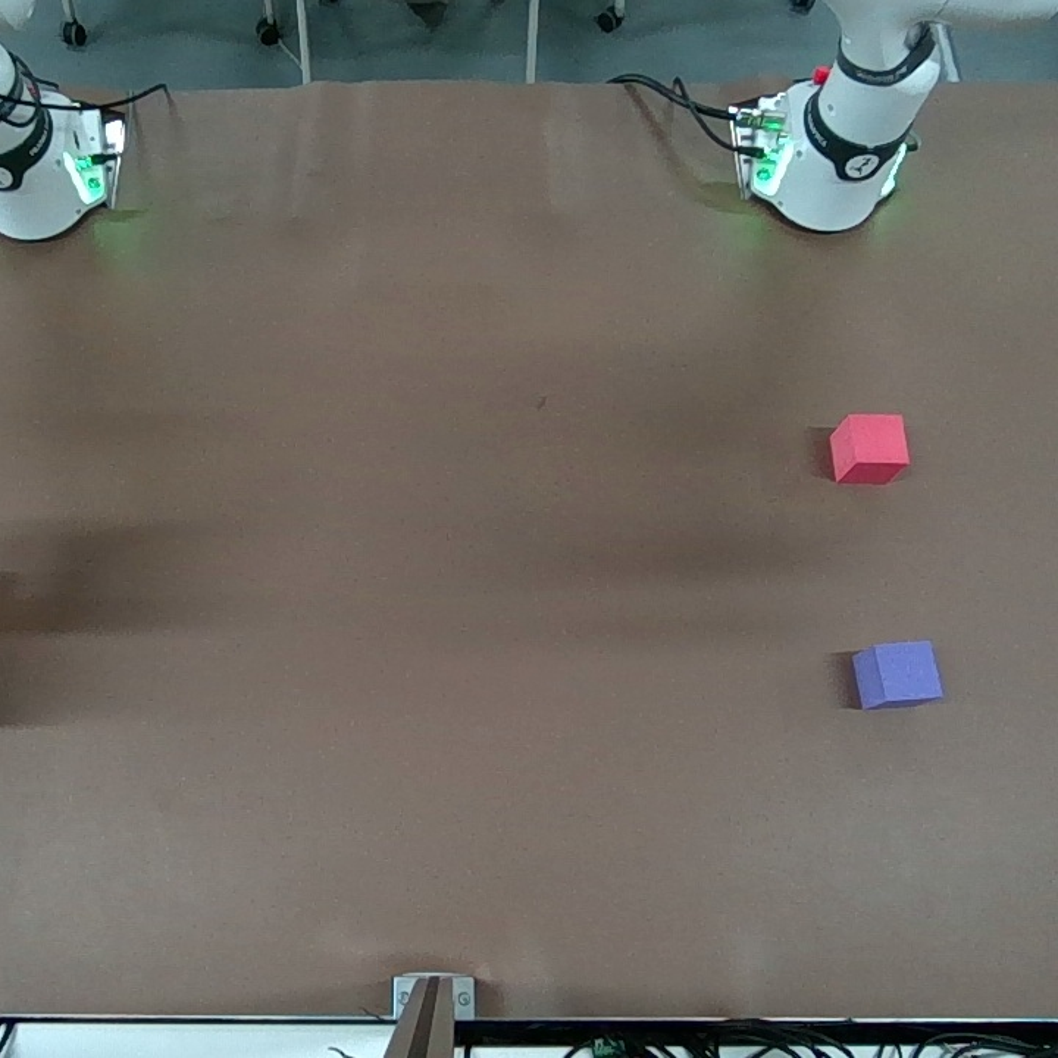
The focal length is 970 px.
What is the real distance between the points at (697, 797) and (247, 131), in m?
1.047
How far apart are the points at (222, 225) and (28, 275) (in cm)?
26.3
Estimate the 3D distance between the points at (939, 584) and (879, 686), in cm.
16.7
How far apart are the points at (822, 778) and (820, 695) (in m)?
0.089
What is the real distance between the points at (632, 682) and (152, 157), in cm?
94.8
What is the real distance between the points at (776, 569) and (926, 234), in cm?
52.8
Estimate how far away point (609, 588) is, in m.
1.108
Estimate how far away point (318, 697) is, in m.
1.073
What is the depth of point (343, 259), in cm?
126.7
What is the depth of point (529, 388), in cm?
120.2
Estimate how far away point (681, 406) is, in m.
1.187
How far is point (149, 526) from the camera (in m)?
1.146
